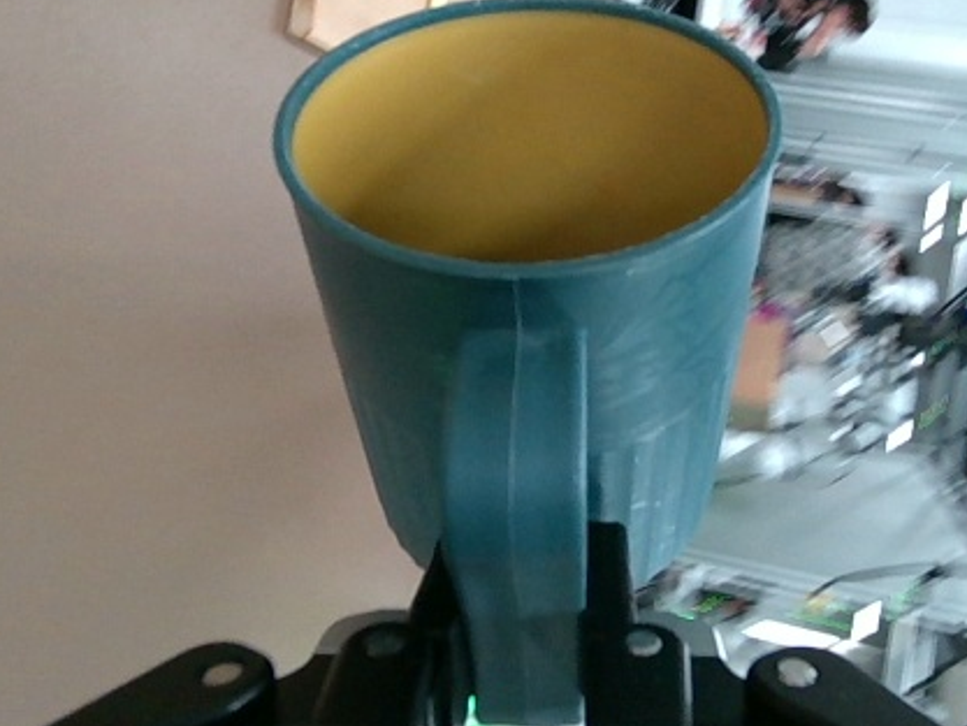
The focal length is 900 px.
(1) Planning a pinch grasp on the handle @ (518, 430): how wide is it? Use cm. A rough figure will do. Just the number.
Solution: 2
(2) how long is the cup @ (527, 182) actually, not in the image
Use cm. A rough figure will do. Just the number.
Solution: 11
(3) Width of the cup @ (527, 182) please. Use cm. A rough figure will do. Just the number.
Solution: 7
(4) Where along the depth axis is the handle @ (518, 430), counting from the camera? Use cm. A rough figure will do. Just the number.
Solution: 11
